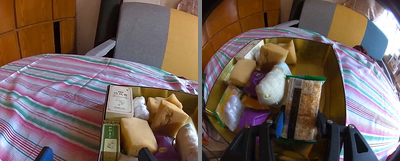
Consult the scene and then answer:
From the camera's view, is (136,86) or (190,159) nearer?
(190,159)

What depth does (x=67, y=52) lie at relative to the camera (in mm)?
1296

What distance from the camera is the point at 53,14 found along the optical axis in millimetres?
1011

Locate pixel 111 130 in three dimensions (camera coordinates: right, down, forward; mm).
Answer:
(22, 84, 223)

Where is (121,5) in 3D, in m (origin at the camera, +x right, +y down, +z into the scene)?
(0.177, -0.623, 0.998)

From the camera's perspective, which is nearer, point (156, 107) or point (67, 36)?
point (156, 107)

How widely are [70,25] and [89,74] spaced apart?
0.966 meters

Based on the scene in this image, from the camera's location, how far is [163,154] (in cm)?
18.2

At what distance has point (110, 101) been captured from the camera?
0.268 m

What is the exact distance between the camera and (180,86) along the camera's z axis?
42.1 centimetres

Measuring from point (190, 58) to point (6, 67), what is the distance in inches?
45.45

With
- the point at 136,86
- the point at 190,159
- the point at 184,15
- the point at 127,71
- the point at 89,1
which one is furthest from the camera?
the point at 89,1

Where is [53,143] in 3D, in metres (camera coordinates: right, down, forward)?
(-0.086, 0.116, 0.229)

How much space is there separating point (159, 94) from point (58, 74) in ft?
1.142

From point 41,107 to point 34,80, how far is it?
0.169 metres

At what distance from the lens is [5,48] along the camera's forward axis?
66.6cm

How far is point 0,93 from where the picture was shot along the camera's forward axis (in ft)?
1.233

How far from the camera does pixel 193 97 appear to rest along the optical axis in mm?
313

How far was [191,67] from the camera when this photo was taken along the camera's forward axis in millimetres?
860

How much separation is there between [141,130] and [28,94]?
32.3 cm

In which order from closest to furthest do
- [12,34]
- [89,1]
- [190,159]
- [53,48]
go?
[190,159]
[12,34]
[53,48]
[89,1]

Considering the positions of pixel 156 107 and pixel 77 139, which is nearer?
pixel 77 139

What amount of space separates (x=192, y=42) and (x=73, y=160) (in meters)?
1.043
